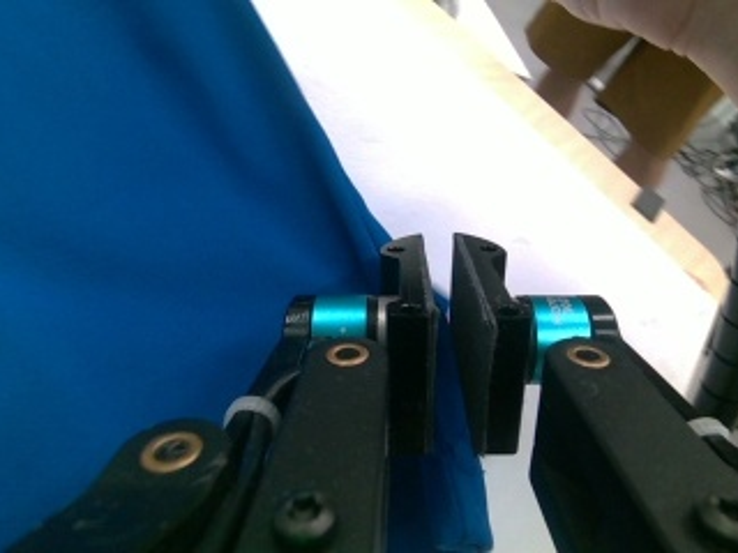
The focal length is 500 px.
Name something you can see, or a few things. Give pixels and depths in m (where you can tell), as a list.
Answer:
- white cover (506, 194): 0.263 m
- blue cloth (116, 231)

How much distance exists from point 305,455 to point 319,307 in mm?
42

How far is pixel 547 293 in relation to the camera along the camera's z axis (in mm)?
224

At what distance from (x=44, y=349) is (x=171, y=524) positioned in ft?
0.273

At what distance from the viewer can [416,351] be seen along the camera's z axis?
0.089m

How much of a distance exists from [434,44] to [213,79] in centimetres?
20.5

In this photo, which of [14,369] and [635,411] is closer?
[635,411]

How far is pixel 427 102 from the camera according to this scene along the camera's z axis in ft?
0.953

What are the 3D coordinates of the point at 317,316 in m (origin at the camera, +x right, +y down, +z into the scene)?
(-0.010, 0.008, 0.094)

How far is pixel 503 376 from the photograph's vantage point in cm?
8.9

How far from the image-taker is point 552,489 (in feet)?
0.244

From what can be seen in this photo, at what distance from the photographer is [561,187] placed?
292mm

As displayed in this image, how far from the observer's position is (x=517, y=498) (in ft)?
0.497

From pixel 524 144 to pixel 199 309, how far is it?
0.236 metres

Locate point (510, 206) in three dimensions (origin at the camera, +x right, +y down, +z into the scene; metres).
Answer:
(0.075, -0.037, 0.258)

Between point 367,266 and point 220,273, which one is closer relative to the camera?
point 220,273

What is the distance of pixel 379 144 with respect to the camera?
0.807ft

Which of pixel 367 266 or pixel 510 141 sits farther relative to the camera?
pixel 510 141
